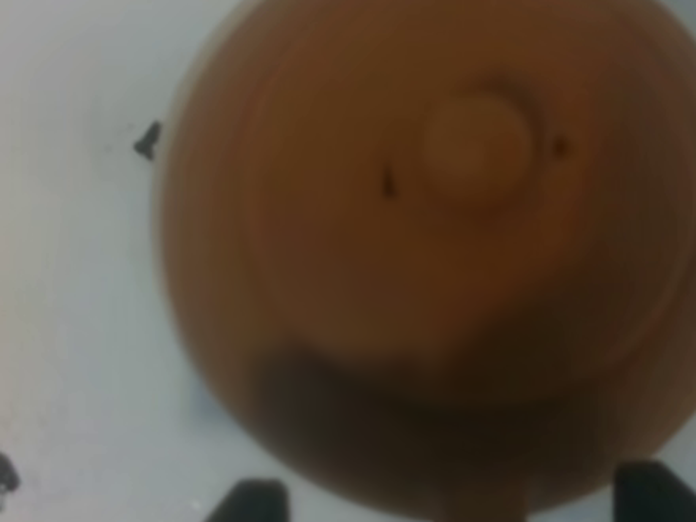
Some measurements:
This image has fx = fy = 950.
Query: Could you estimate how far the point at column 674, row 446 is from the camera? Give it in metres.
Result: 0.172 m.
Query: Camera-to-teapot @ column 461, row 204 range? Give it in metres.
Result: 0.167 m.
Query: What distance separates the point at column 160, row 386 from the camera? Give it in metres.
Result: 0.177 m.
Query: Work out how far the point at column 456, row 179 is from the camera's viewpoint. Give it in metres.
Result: 0.166 m.
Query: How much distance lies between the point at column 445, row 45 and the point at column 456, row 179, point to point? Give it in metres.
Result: 0.024 m.
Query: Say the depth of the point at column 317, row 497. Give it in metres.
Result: 0.170 m.
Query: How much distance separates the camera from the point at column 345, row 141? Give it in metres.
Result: 0.168 m.
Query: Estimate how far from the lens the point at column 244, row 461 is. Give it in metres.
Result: 0.173 m.
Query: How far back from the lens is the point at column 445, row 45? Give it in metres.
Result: 0.167 m.
